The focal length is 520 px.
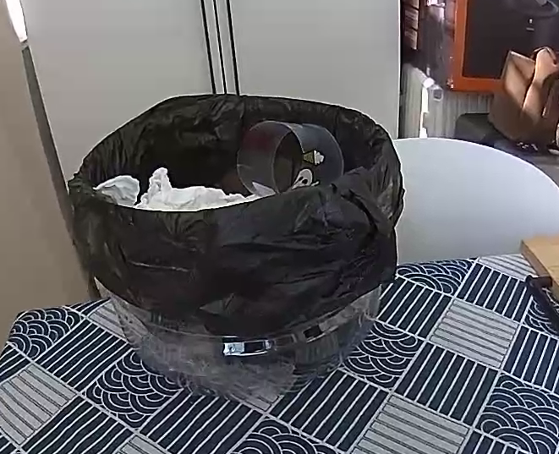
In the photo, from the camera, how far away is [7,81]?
1085 millimetres

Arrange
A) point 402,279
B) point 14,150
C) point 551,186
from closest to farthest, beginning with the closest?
1. point 402,279
2. point 551,186
3. point 14,150

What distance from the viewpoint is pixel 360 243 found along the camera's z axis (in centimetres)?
31.3

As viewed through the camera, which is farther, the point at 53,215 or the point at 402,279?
the point at 53,215

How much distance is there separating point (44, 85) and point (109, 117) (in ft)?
0.68

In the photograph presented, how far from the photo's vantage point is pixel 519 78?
1063 mm

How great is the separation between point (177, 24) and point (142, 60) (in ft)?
0.43

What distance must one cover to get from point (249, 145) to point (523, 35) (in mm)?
1023

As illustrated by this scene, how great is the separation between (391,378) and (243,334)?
164 mm

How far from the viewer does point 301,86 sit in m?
1.43

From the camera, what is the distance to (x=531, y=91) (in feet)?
3.44

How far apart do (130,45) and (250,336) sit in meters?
1.17

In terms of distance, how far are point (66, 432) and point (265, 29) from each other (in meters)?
1.19

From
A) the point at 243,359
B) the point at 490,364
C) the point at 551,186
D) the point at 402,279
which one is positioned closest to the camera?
the point at 243,359

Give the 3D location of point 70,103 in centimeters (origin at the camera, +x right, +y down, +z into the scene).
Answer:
(-55.9, -36.2, 133.7)

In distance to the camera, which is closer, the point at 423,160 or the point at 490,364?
the point at 490,364

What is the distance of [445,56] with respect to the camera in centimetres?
121.2

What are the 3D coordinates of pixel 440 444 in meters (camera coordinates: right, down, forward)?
(0.128, 0.162, 0.365)

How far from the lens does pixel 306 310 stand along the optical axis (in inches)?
12.89

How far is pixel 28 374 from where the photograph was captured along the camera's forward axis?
44.3 cm

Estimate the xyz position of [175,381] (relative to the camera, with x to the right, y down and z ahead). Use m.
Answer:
(-0.088, 0.130, 0.423)

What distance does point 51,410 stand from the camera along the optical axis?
1.330 ft

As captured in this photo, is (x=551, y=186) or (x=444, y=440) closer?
(x=444, y=440)
